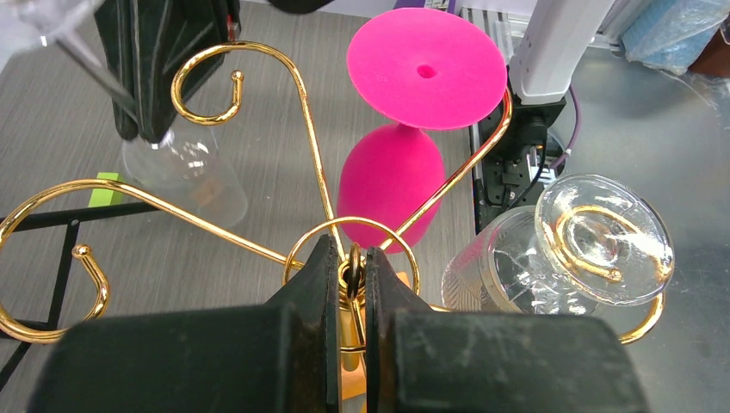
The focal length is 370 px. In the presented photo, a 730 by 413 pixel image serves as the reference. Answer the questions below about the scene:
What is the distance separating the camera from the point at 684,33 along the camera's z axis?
636 mm

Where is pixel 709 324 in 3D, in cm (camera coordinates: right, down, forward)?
(47.5, 16.2, 50.8)

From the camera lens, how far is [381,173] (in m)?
0.256

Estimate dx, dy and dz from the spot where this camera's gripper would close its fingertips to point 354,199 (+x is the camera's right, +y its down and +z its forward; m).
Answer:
(-0.005, -0.025, 0.129)

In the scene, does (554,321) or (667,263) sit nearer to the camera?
(554,321)

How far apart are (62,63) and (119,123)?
1.714ft

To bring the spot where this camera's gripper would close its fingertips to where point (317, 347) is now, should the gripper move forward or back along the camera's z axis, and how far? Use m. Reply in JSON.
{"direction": "back", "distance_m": 0.097}

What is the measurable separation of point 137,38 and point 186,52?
0.033 meters

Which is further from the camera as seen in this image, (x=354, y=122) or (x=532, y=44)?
(x=354, y=122)

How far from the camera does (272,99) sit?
22.63 inches

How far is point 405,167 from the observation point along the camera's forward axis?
0.250m

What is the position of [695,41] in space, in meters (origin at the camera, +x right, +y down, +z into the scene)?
(0.581, -0.291, 0.646)

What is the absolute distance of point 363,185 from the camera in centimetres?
26.8

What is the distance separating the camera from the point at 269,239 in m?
0.486

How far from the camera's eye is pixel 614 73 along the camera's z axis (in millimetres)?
685

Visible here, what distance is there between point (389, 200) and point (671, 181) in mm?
593

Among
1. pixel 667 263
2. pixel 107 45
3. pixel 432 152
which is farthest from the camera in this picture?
pixel 432 152

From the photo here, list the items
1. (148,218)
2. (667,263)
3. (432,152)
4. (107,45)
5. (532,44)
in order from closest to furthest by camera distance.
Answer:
(667,263) → (107,45) → (432,152) → (532,44) → (148,218)

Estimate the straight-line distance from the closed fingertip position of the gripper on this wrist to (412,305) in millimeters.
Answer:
66

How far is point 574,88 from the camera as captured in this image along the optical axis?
65.9 cm

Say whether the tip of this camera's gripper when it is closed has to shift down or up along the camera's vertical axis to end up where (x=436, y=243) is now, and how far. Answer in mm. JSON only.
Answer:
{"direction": "down", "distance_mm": 31}

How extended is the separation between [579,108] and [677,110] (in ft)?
0.639

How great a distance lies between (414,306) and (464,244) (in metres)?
0.451

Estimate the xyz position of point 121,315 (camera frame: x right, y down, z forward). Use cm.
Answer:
(-27.4, 12.2, 41.5)

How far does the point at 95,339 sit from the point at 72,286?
1.709 feet

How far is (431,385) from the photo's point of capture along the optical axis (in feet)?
0.118
